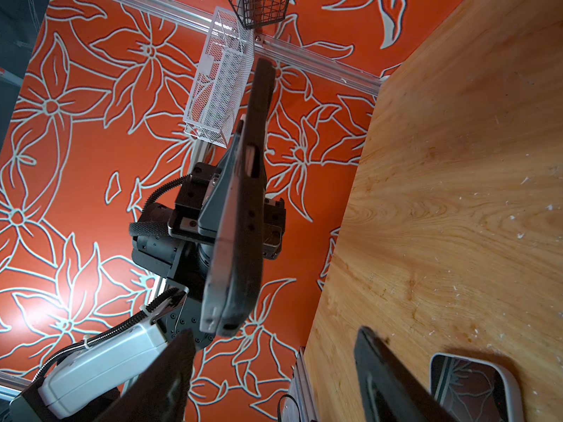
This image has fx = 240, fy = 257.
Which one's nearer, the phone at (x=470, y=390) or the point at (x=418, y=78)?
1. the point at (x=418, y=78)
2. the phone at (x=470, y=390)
2.

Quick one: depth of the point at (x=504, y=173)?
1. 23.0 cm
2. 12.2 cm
1.

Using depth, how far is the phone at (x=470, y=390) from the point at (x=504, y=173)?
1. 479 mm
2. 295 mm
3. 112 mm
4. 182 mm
4.

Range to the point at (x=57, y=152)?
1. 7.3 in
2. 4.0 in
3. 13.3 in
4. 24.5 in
4.

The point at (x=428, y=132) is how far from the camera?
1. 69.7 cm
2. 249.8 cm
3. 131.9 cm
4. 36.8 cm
4.

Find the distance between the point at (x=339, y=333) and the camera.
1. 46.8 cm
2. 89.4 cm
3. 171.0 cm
1.

